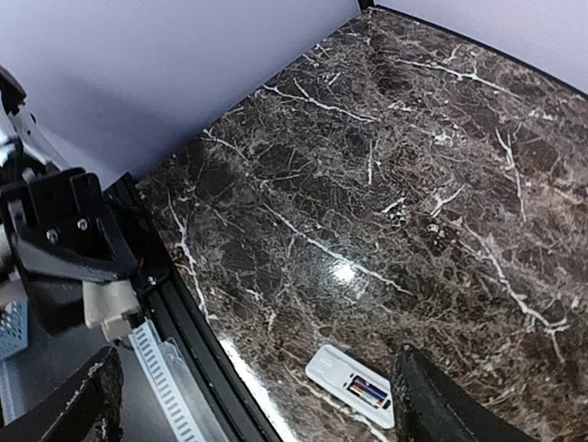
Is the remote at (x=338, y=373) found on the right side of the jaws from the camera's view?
yes
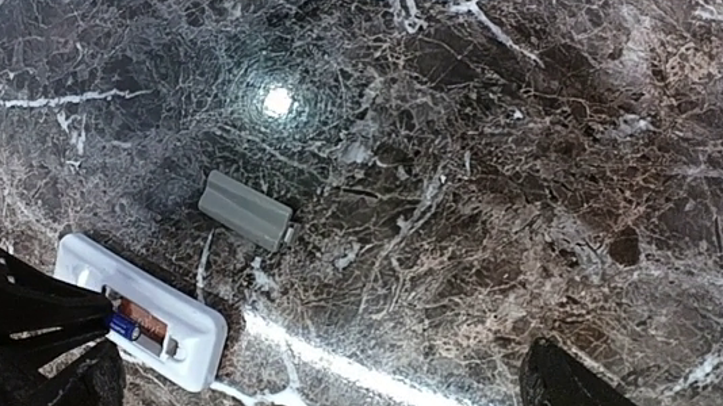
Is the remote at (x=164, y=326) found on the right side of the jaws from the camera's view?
no
